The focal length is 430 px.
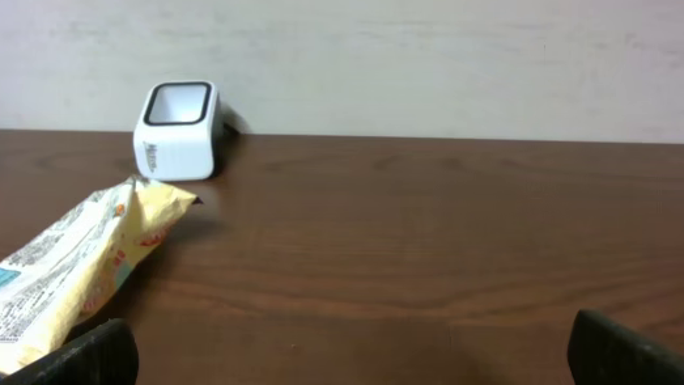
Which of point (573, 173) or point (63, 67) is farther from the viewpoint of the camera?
point (63, 67)

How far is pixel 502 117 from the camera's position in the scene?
573 millimetres

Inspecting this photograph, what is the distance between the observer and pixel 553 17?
0.504m

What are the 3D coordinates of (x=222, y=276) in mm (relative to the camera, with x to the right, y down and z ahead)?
(-100, 71, 356)

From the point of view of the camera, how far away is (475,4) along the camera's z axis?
50.3 centimetres

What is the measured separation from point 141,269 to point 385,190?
25.6 centimetres

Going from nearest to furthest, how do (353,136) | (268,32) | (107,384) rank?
(107,384) < (268,32) < (353,136)

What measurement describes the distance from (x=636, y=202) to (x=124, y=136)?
659 millimetres

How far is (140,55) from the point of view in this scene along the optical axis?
571 millimetres

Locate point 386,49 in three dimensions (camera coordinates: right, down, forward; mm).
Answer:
(56, -181, 539)

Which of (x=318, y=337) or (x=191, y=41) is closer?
(x=318, y=337)

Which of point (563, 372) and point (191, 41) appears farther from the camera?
point (191, 41)

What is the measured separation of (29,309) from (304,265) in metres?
0.193

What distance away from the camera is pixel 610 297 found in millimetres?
323

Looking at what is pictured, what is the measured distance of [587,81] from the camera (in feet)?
1.767

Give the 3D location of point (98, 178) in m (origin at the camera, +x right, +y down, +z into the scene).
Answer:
(-0.293, -0.016, 0.511)

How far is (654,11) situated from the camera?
0.491 m

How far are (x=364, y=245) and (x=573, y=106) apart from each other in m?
0.369

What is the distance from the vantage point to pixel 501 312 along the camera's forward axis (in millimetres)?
313

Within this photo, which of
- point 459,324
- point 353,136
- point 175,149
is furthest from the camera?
point 353,136

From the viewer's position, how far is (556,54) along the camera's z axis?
525 mm

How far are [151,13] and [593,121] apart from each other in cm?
59.4

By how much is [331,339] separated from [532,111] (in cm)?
43.2
